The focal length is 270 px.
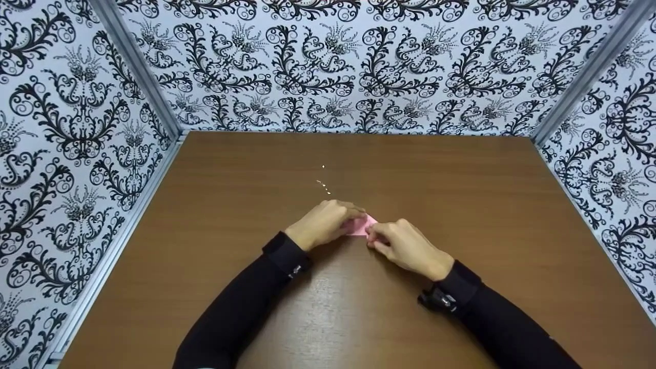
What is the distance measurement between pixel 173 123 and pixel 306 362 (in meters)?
0.813

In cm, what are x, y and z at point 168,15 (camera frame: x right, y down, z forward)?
(-37.9, -39.9, 64.4)

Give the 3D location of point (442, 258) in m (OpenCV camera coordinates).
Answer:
(0.213, 0.139, 0.491)

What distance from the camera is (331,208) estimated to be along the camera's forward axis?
0.555 m

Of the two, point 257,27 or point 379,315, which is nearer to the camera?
point 379,315

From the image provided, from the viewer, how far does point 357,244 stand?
0.624 meters

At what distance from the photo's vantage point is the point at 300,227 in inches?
20.83

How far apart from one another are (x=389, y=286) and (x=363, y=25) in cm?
59.4

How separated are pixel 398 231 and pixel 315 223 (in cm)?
16.2

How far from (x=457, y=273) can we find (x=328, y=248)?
0.270 metres

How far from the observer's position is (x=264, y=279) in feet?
1.628

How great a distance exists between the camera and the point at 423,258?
1.618 feet

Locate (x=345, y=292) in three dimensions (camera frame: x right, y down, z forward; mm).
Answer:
(39, 224, 545)

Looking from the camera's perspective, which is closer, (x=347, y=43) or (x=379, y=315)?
(x=379, y=315)

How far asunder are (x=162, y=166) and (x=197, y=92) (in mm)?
259

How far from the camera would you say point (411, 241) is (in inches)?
19.98

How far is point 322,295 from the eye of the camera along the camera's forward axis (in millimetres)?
541

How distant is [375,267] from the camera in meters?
0.587

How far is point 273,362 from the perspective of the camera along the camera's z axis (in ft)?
1.508

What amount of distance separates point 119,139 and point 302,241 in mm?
575
